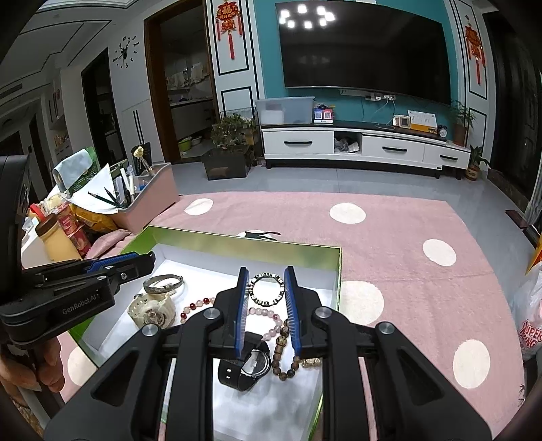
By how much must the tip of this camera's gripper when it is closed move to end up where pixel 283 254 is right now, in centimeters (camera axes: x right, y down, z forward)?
(1.6, 0.2, 10.3)

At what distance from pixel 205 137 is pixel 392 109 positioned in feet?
9.849

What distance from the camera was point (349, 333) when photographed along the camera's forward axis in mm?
63

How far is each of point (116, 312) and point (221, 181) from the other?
1611 mm

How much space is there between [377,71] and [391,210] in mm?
1736

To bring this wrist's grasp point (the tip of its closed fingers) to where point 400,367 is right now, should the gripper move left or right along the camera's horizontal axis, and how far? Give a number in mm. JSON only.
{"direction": "right", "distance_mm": 40}

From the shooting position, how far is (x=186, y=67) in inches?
119.99

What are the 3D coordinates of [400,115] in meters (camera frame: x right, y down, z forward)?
(1.225, -0.972, 1.473)

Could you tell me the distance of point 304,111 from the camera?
1511mm

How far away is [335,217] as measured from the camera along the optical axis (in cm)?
37.9

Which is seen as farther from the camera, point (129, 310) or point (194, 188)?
point (194, 188)

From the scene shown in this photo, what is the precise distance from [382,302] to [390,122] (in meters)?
1.978

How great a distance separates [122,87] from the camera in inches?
73.60

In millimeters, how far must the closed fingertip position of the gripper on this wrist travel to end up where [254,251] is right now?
115

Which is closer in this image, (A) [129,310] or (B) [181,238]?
(A) [129,310]

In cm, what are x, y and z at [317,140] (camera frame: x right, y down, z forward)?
(40.5, -65.0, 158.7)

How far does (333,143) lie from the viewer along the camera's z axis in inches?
61.70

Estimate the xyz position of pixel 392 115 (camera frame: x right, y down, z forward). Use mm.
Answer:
(1161, -982, 1525)

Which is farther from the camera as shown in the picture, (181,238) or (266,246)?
(181,238)

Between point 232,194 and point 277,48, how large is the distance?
1.787 m

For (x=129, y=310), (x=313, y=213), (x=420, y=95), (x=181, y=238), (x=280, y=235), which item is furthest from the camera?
(x=420, y=95)

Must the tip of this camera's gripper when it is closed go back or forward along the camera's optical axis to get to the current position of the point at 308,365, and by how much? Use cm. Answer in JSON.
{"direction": "forward", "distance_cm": 3.6}

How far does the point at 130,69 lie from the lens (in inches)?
67.27

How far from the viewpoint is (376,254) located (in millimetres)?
286

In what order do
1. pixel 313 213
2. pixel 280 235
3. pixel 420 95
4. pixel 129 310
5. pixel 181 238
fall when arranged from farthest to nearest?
pixel 420 95 > pixel 313 213 > pixel 280 235 > pixel 181 238 > pixel 129 310

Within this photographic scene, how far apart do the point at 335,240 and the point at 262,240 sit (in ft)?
0.503

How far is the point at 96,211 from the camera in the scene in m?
0.332
